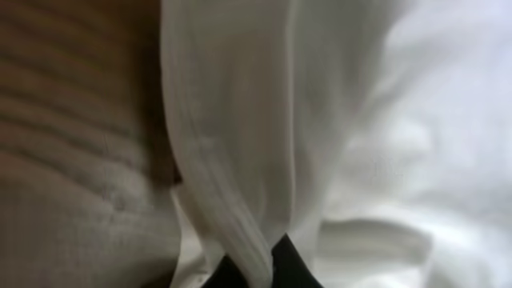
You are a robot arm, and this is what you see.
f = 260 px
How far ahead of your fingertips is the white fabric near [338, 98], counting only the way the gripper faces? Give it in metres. 0.053 m in the pointing direction.
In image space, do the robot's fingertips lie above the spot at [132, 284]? Yes.
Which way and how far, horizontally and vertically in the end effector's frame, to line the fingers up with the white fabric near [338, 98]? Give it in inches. You'd move 1.6 in right and 1.4 in up.
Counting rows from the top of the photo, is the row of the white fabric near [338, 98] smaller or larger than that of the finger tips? The row number is smaller for the white fabric near [338, 98].
